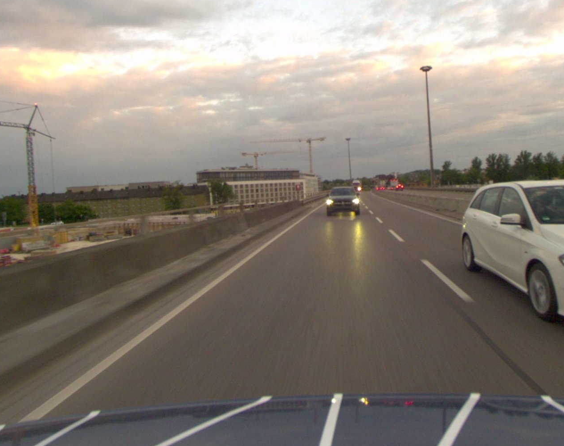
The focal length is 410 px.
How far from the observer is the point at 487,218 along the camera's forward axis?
595 cm

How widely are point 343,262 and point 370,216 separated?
13.0m

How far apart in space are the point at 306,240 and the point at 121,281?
23.9 ft

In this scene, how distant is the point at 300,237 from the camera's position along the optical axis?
13986 millimetres

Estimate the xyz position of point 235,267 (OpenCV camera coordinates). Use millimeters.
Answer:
(-942, 960, 9162)

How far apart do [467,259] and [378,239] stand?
564 cm

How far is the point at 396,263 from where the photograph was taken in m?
8.44

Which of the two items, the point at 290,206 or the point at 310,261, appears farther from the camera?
the point at 290,206

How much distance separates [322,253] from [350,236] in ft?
11.1

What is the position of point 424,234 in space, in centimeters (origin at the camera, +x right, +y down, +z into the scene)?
(472, 40, 1284)

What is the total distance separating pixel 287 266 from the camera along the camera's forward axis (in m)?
8.98

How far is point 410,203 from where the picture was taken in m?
31.9

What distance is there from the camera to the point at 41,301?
5.09 metres

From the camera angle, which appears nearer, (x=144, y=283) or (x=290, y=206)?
(x=144, y=283)

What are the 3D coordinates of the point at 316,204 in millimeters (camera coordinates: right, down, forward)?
(3087, -1556, 34519)

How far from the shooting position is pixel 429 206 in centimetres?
2578

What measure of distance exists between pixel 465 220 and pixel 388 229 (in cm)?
804

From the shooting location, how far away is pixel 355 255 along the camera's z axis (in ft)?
32.0

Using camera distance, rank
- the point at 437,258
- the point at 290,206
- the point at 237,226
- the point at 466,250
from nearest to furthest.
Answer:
the point at 466,250 → the point at 437,258 → the point at 237,226 → the point at 290,206

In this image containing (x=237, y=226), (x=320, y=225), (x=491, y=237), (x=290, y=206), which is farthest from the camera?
(x=290, y=206)

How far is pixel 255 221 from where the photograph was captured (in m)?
15.7

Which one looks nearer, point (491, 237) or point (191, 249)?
point (491, 237)

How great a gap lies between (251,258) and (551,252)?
22.2 ft
